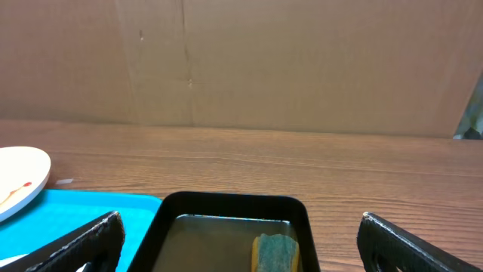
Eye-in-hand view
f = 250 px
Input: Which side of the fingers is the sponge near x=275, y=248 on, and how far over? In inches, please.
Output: For the sponge near x=275, y=248: 1.6 inches right.
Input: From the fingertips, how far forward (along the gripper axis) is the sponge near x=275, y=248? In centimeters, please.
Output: 12.1 centimeters.
